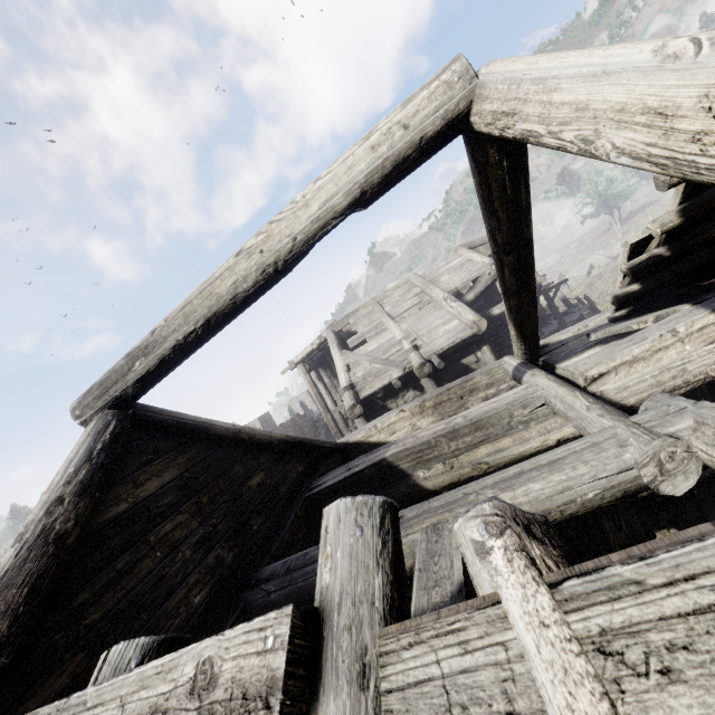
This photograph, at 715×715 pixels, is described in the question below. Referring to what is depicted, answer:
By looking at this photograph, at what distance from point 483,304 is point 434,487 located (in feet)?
41.8

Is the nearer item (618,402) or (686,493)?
(618,402)

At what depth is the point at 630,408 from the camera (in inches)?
182

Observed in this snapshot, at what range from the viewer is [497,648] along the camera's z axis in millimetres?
786

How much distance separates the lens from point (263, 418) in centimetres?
6856

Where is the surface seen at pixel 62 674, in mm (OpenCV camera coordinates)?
(-2065, 2213, 2498)

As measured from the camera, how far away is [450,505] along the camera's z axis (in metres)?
3.33

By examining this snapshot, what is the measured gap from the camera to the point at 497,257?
13.3 ft

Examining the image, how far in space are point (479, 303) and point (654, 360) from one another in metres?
14.1

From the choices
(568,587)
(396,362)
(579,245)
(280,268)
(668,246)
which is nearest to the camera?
(568,587)

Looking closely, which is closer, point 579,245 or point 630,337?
point 630,337

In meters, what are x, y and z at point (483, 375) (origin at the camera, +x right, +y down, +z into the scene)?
(2.59, 0.38, 7.38)

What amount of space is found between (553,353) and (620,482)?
4.09 meters

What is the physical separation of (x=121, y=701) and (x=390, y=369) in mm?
10946

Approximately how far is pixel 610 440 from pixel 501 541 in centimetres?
271

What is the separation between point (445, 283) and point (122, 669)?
1475 centimetres

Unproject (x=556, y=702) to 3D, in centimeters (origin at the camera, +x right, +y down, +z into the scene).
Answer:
(38, 65, 68)

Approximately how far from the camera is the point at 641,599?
28.6 inches

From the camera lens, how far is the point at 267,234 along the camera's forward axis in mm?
3092

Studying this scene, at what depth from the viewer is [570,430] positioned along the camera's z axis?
4777 mm

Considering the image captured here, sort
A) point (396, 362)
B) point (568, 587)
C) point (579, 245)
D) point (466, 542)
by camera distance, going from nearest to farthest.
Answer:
point (568, 587) → point (466, 542) → point (396, 362) → point (579, 245)

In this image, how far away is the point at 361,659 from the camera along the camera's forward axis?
0.88 meters
